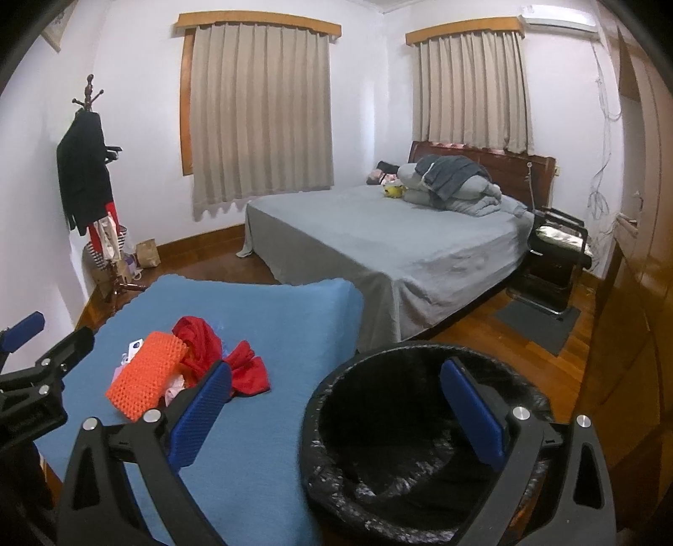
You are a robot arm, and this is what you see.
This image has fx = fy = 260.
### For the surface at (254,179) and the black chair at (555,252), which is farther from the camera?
the surface at (254,179)

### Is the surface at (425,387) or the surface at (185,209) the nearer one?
the surface at (425,387)

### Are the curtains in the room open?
No, the curtains are drawn closed.

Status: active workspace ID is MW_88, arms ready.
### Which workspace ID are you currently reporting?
MW_88

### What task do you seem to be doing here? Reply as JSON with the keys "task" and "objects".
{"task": "moving items from the blue surface into the bin", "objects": ["orange textured cloth", "red cloth", "black-lined bin"]}

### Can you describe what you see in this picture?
A bedroom with a grey-covered bed, closed beige curtains, a coat stand and a black chair, with a blue-covered surface holding red and orange cloth items and a black-lined bin between your grippers in front.

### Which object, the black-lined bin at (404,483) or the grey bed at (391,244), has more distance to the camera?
the grey bed

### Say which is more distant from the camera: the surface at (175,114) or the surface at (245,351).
the surface at (175,114)

